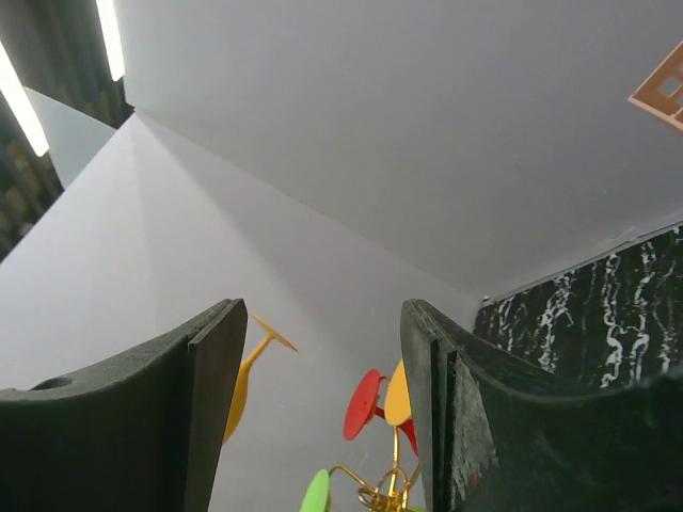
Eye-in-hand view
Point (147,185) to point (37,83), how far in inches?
approx 82.7 inches
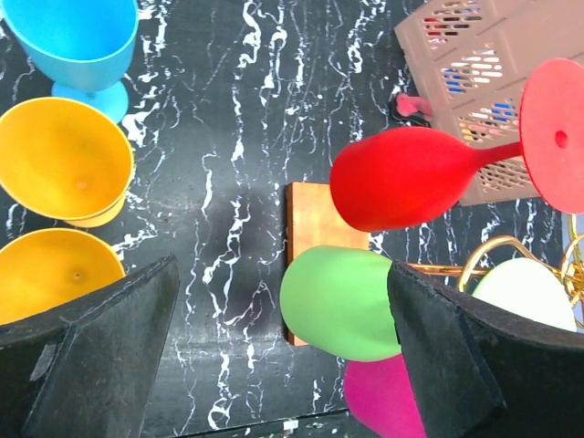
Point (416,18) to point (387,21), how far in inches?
approx 2.1 inches
